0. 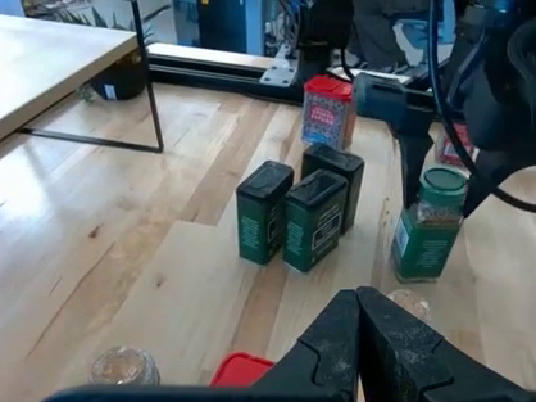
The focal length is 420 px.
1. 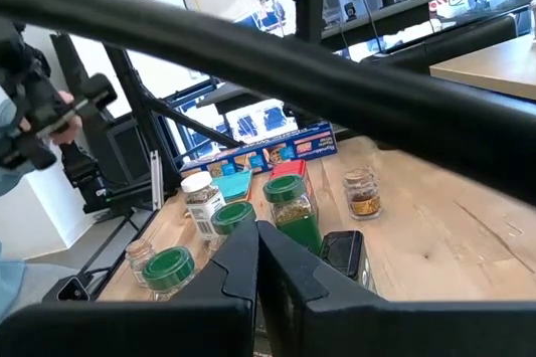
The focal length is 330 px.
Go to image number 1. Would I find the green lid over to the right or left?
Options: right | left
left
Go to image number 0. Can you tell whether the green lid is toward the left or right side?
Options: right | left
right
